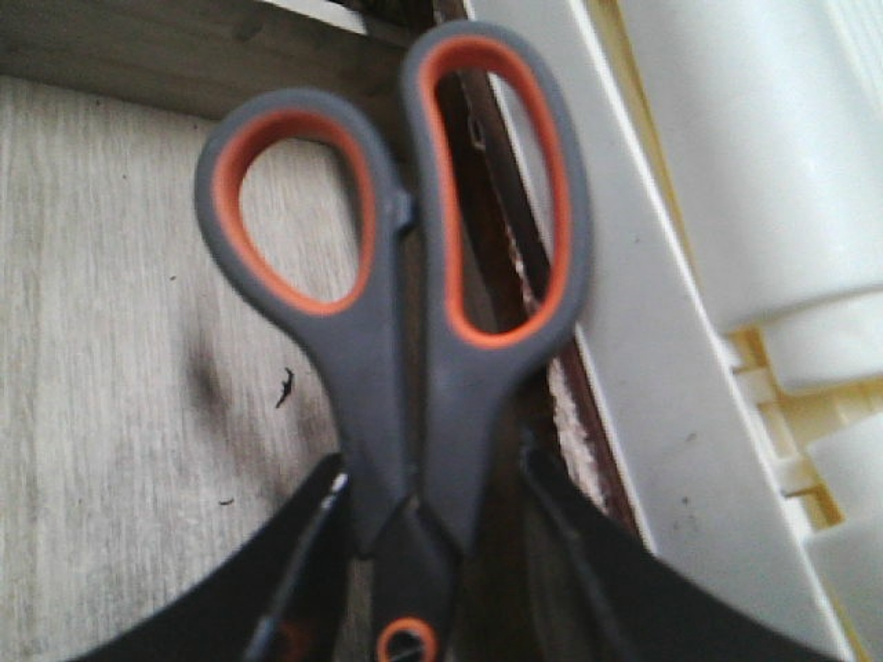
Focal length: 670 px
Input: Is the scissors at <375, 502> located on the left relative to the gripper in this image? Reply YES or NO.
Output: YES
